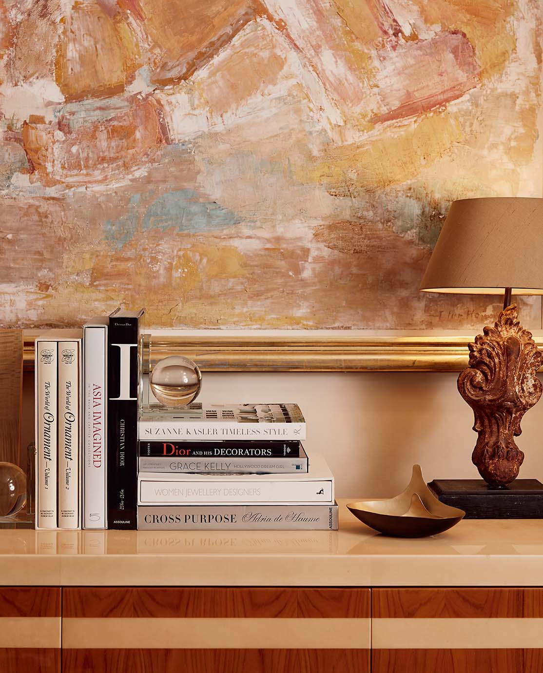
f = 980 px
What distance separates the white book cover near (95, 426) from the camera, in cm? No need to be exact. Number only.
161
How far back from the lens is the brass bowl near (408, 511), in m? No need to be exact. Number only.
1.66
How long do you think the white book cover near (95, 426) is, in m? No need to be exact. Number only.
0.34
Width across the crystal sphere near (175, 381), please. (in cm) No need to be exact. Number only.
9
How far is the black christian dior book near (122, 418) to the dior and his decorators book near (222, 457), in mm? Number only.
179
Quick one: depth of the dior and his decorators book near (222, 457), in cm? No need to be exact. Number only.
164
